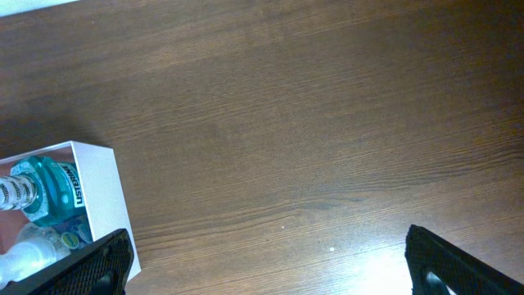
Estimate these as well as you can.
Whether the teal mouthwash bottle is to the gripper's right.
no

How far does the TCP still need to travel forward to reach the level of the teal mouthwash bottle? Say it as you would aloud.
sixteen centimetres

